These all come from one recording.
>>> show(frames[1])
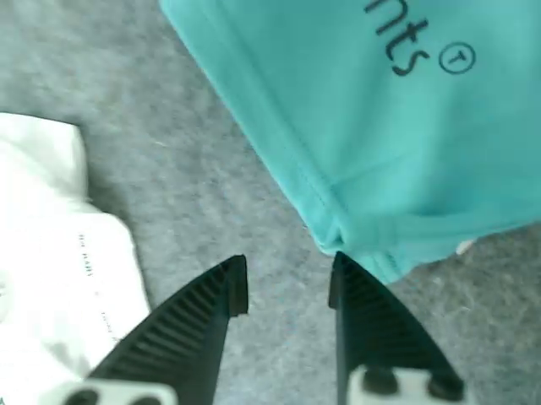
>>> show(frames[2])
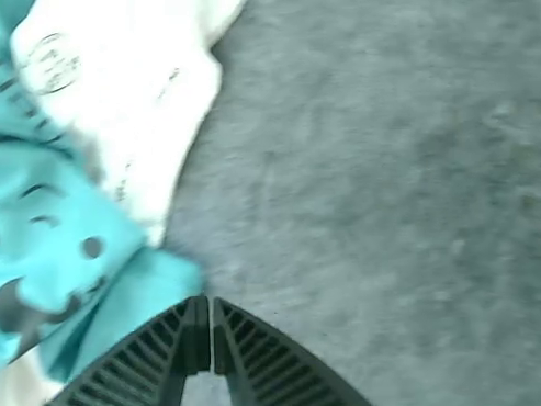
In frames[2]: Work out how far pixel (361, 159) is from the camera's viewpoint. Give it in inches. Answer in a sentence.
I'd estimate 9.1 inches.
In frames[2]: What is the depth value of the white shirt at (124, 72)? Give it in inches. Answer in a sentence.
The depth is 8.9 inches.
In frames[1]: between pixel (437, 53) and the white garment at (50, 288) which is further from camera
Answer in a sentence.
The more distant is the white garment at (50, 288).
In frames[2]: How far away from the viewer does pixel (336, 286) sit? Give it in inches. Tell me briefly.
Roughly 9.1 inches.
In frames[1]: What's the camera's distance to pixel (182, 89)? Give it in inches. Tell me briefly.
Looks like 6.1 inches.
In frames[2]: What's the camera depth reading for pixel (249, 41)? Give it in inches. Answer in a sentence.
It's roughly 9.3 inches from the lens.
